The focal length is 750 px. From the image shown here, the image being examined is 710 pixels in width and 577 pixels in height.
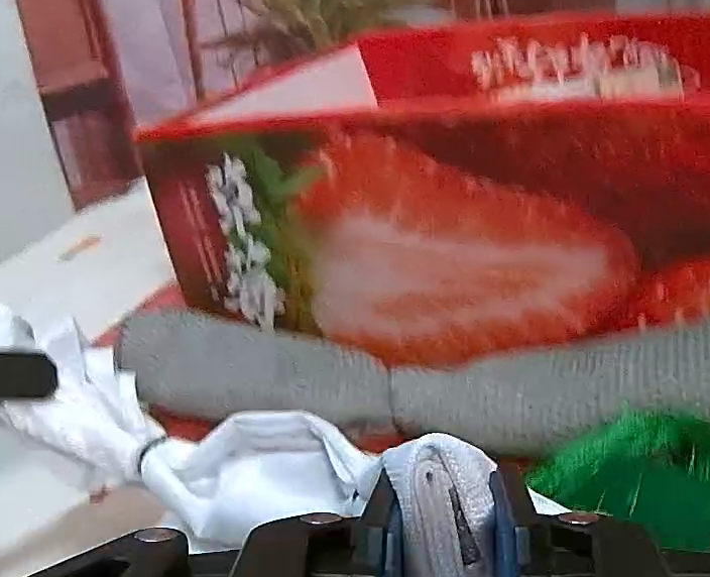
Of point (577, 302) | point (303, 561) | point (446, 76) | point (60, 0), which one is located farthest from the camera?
point (60, 0)

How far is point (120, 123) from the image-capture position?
3.457ft

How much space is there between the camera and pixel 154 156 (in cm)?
37.7

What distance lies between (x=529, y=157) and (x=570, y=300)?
0.060 m

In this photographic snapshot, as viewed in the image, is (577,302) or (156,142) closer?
(577,302)

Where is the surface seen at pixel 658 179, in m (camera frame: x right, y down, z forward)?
(0.105, -0.039, 0.248)

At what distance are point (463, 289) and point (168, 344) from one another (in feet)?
0.481

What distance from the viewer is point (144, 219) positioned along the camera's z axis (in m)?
0.703

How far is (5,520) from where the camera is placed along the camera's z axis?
32.5 centimetres

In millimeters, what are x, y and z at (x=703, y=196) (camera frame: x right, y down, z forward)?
(120, -33, 241)

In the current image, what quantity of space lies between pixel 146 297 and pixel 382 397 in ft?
0.904

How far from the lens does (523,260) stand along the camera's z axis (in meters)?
0.293

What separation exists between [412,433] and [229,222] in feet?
0.464

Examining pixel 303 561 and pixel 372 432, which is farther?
pixel 372 432

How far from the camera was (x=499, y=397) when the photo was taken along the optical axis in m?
0.279

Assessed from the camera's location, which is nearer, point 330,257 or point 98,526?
point 98,526

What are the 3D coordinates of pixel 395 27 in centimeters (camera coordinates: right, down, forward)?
(4.0, -28.6, 79.5)

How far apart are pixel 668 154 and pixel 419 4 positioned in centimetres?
59.0

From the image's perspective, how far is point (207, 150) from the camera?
1.165 ft

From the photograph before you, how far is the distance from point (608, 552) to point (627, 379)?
0.180 meters

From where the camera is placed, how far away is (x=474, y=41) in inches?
19.64

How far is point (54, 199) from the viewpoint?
1223mm

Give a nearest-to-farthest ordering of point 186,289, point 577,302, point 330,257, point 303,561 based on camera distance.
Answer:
point 303,561
point 577,302
point 330,257
point 186,289
